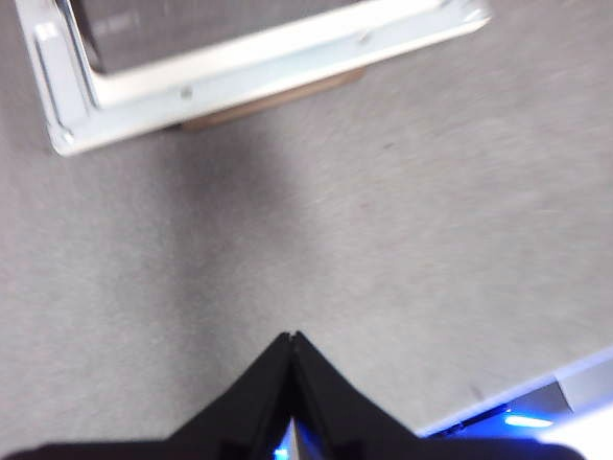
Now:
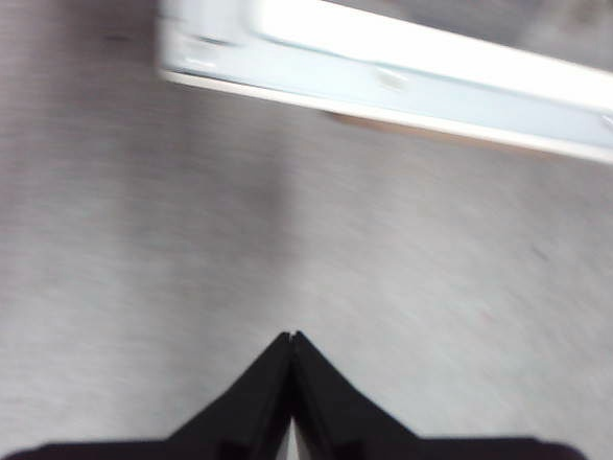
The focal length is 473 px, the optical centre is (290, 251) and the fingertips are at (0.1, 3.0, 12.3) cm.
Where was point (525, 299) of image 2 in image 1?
[391, 181]
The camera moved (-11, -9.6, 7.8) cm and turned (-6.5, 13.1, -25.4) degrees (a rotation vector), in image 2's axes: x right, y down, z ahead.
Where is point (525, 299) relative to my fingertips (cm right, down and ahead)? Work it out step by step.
In image 1: (391, 181)
Lens distortion: small
With the camera's turn undone = (391, 181) rotated by (6.5, -13.1, 25.4) degrees = (317, 156)
Disparity in x = 317 - 525 = -208 px
Pixels from centre = 317 - 290 = 27 px
Depth = (focal length * move right - pixels from centre * move ahead) / disparity = (473 * (-11) - 27 * 7.8) / (-208) = (-5203 - 210.6) / (-208) = -5413.6 / (-208) = 26.0 cm
Right of the camera = (x - centre x) * depth / focal length = (525 - 290) * 26.0 / 473 = 12.9 cm
Down from the camera = (y - centre y) * depth / focal length = (299 - 251) * 26.0 / 473 = 2.6 cm
From the fingertips = (right, down, depth) - fingertips = (12.9, 2.6, 26.0) - (0.1, 3.0, 12.3) = (12.8, -0.4, 13.7) cm
Between the fingers? no
